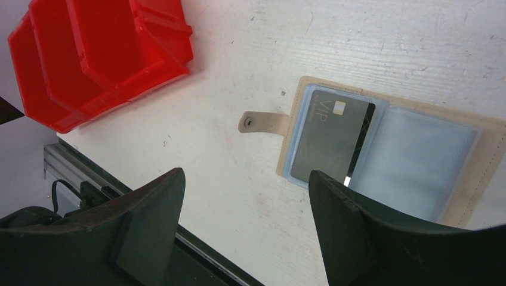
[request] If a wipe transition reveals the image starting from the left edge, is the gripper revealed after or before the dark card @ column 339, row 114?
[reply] before
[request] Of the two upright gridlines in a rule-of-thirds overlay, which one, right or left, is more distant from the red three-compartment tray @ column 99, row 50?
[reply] right
